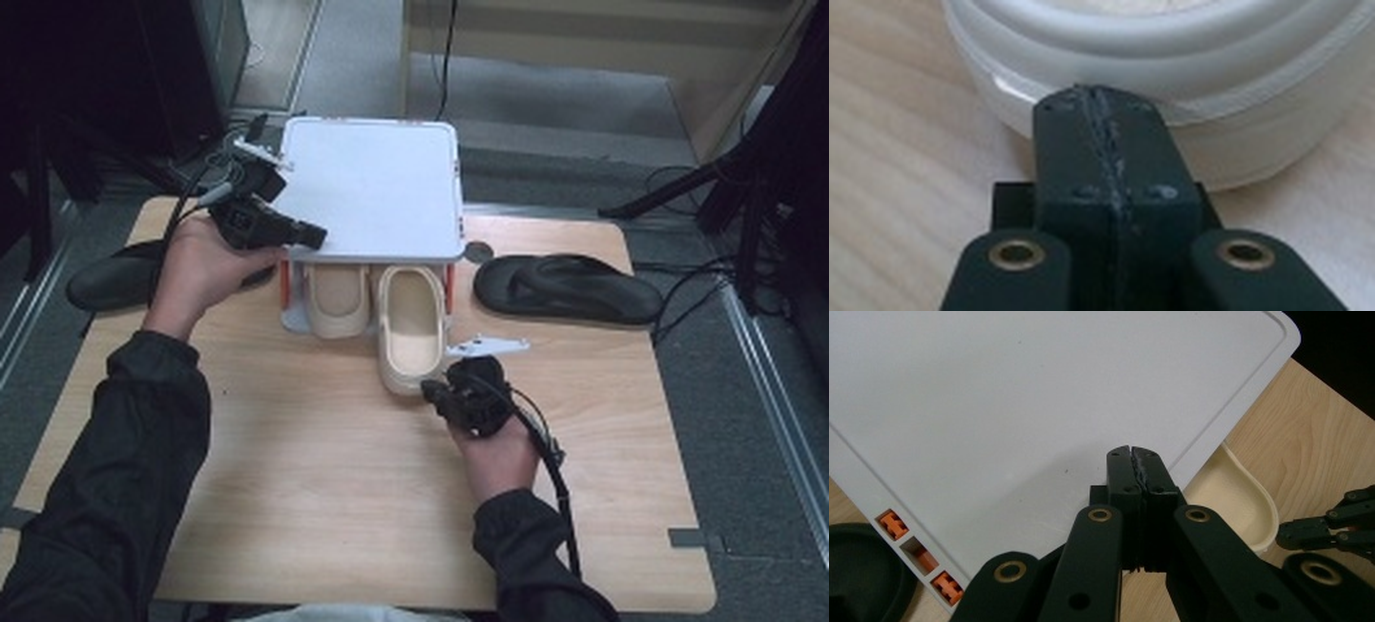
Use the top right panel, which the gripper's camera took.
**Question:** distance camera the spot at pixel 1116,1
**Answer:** Approximately 13.1 centimeters.

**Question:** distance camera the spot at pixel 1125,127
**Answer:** Approximately 9.2 centimeters.

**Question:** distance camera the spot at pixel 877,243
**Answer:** Approximately 15.7 centimeters.

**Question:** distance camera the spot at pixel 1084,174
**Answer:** Approximately 8.3 centimeters.

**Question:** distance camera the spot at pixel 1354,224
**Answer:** Approximately 14.7 centimeters.

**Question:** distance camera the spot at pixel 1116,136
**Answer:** Approximately 9.0 centimeters.

